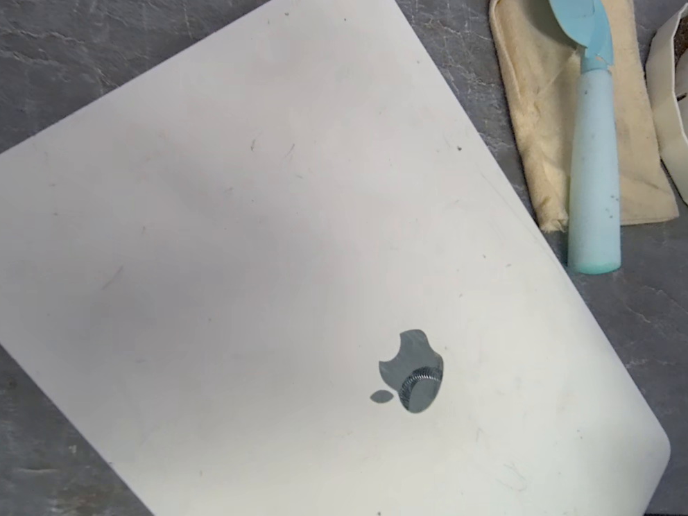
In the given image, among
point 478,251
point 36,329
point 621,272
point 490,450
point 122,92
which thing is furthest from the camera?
point 621,272

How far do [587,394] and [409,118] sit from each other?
0.554ft

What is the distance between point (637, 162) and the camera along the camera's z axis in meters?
0.322

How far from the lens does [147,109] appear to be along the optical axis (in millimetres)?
179

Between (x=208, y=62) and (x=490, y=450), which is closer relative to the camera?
(x=208, y=62)

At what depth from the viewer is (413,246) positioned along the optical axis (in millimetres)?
223

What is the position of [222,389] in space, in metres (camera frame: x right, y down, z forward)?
(-0.046, 0.046, 0.170)

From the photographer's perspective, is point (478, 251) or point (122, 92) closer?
point (122, 92)

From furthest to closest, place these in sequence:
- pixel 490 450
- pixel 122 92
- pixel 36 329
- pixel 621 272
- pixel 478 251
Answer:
pixel 621 272
pixel 478 251
pixel 490 450
pixel 122 92
pixel 36 329

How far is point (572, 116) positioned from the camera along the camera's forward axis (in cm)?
28.9

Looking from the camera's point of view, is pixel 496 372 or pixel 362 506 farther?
pixel 496 372

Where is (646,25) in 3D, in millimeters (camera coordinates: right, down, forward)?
(219, -157, 366)

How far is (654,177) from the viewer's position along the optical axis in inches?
12.86

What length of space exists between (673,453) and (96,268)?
339 millimetres

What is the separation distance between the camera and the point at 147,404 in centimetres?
15.7

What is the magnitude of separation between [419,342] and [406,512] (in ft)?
0.225

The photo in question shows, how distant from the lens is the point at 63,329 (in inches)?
5.92

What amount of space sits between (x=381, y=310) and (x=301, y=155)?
2.85 inches

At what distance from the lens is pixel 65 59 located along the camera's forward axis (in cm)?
17.0

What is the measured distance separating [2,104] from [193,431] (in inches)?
4.91

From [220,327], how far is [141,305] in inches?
1.16

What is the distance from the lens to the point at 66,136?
164 millimetres

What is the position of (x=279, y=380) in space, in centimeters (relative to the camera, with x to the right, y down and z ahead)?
(-2.6, 4.6, 18.1)
